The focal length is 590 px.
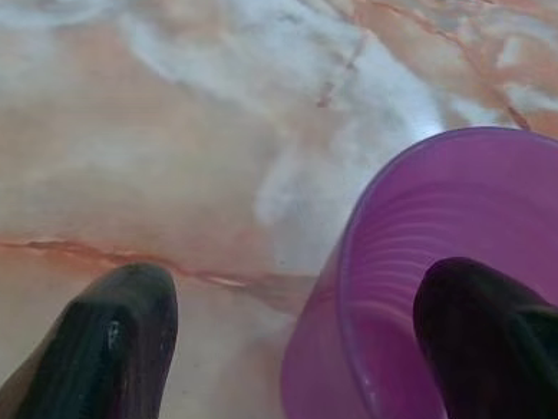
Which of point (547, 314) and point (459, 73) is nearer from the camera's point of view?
point (547, 314)

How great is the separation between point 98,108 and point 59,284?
6.5 centimetres

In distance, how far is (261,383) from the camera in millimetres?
166

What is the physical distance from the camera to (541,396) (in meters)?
0.065

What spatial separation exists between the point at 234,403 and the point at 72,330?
0.332 ft

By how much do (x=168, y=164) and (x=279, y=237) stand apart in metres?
0.044

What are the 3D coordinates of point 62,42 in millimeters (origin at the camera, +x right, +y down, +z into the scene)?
(-78, -60, 208)

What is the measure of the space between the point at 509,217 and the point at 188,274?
93mm

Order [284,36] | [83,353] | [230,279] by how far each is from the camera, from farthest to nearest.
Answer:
[284,36] → [230,279] → [83,353]

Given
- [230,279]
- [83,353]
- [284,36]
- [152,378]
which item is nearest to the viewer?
[83,353]

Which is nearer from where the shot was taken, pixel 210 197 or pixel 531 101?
pixel 210 197

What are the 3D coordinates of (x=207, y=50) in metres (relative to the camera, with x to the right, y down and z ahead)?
(-0.027, -0.059, 0.222)

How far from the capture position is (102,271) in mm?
171

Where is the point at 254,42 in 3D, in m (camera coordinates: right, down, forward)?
(-0.010, -0.065, 0.230)

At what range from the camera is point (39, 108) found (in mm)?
193

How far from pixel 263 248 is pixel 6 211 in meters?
0.080

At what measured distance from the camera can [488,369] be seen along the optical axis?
0.079m

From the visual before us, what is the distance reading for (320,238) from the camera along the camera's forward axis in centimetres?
19.4

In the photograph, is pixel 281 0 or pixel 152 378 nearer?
pixel 152 378

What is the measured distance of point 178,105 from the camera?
0.207m

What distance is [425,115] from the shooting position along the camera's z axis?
23.2 cm

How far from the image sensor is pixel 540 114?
0.249 meters

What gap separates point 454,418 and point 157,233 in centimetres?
11.3
